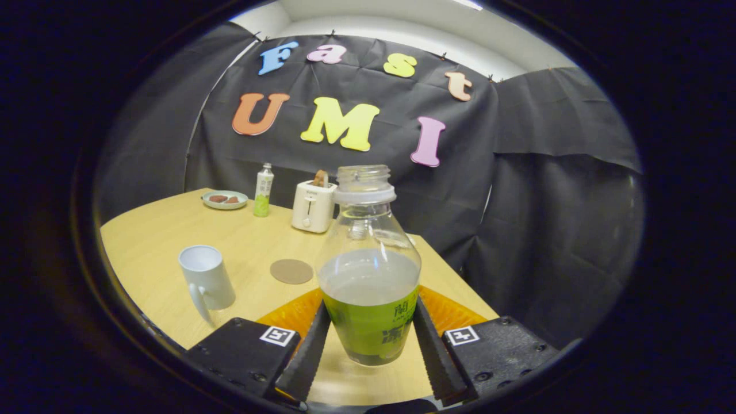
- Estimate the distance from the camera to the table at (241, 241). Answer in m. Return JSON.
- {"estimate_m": 0.386}
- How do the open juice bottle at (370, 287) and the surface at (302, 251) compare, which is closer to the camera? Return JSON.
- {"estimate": "open juice bottle at (370, 287)"}
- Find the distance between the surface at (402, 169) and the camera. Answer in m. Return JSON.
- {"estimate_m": 0.862}
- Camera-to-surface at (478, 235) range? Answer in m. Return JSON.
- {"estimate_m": 0.916}
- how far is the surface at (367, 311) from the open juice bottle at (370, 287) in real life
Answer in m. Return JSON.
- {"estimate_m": 0.016}
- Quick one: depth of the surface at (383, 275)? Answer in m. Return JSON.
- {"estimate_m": 0.082}
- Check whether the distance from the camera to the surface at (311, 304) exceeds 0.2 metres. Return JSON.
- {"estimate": false}
